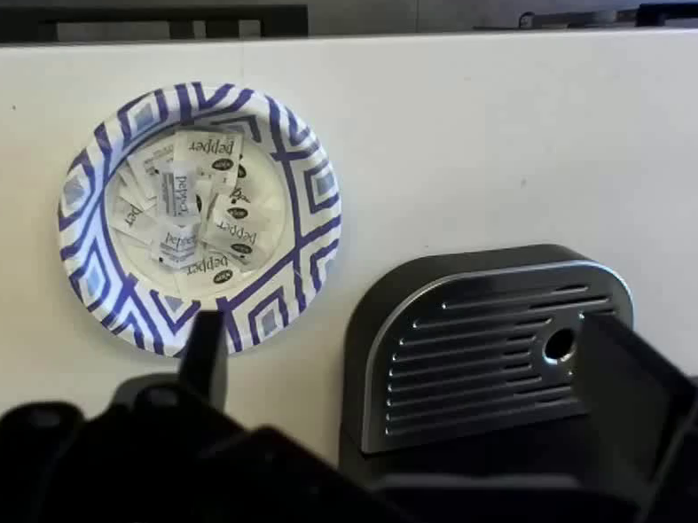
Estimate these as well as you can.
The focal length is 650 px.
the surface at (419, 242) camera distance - 17.0 inches.
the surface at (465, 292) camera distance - 16.2 inches.
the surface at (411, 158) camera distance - 16.0 inches.
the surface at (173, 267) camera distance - 14.5 inches.
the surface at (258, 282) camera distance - 15.0 inches.
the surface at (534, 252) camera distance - 17.9 inches.
